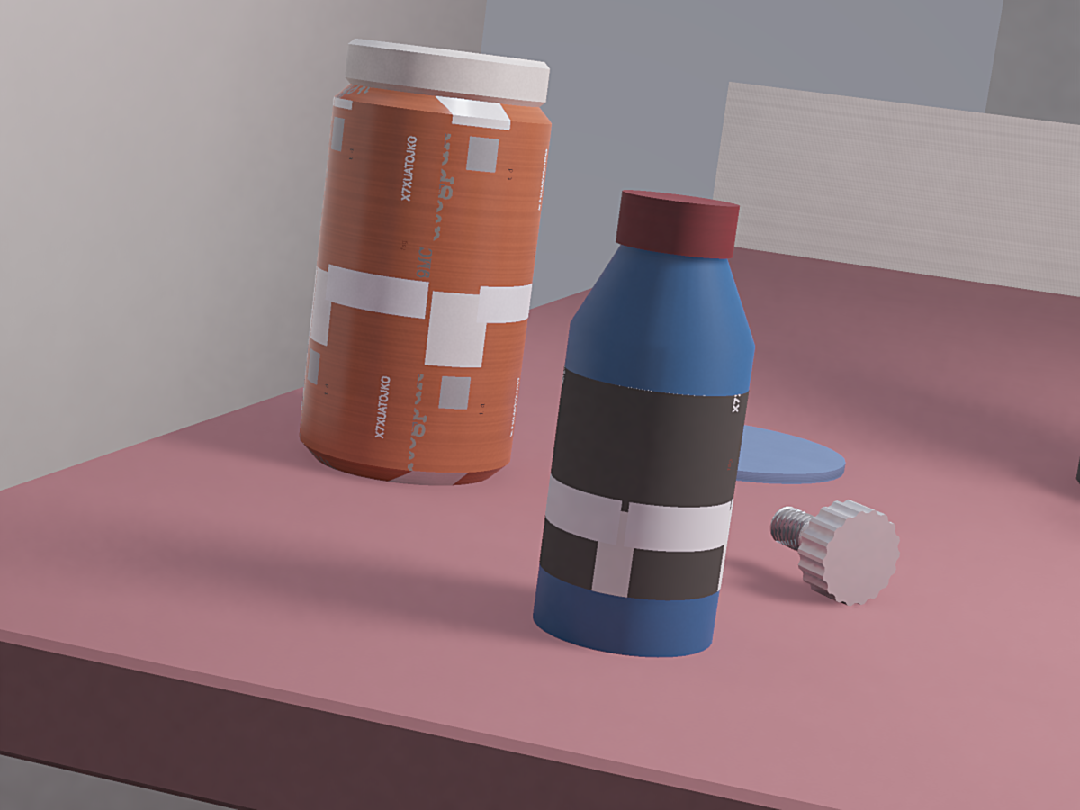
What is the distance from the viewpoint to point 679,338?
451 millimetres

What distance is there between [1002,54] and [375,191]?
537.6cm

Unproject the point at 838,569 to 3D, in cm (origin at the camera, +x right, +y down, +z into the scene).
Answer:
(8.5, 4.7, 53.1)

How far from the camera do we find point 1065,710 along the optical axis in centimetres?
46.4

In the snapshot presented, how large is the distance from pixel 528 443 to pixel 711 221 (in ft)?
0.881

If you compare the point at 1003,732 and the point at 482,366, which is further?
the point at 482,366

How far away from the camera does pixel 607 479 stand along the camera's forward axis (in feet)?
1.504

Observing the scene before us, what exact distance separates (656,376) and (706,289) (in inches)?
1.00

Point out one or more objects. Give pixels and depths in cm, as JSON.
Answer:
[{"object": "bottle", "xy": [648, 436], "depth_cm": 45.4}, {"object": "jar", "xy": [425, 264], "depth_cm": 60.1}]

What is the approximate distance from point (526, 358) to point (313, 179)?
0.580m

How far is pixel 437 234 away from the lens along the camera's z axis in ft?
1.966

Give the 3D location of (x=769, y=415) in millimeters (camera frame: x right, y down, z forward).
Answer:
(105, 5, 845)

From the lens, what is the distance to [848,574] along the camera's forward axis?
0.534 metres

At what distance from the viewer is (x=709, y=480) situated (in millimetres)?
461

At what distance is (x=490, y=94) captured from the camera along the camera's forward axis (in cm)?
59.8

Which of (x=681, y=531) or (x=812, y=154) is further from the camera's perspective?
(x=812, y=154)

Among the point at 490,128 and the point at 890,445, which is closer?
the point at 490,128

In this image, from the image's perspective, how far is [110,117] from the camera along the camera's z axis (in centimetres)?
112.1
